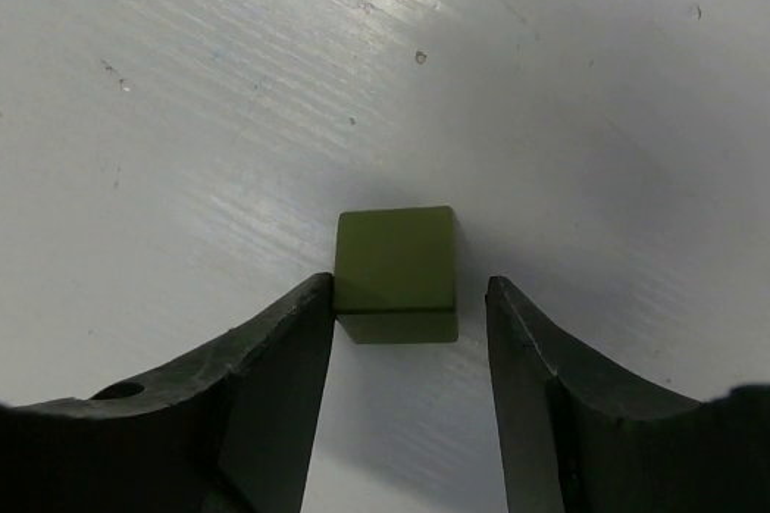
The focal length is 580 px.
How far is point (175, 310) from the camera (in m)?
0.16
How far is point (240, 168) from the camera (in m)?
0.15
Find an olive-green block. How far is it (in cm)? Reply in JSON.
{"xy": [396, 256], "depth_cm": 14.2}
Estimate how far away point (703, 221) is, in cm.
14.5
